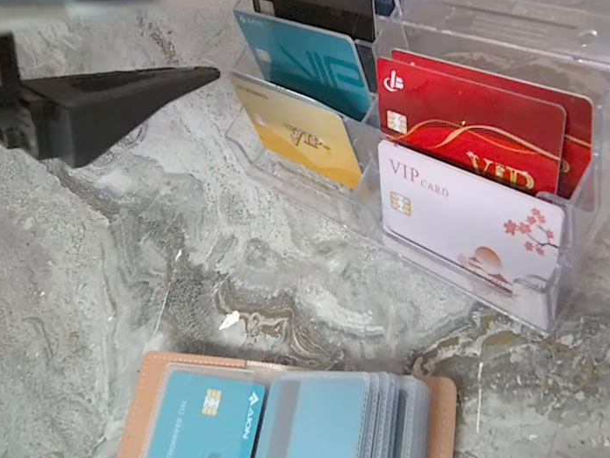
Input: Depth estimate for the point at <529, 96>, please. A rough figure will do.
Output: 0.20 m
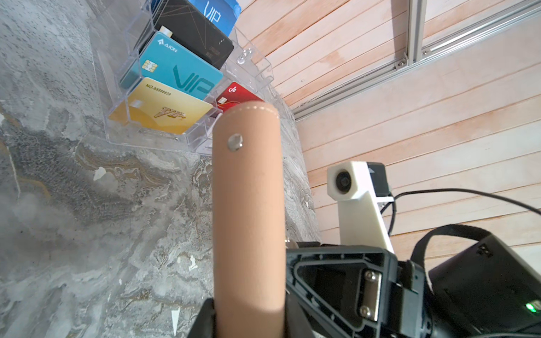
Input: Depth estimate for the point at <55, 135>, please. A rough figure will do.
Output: 0.15 m
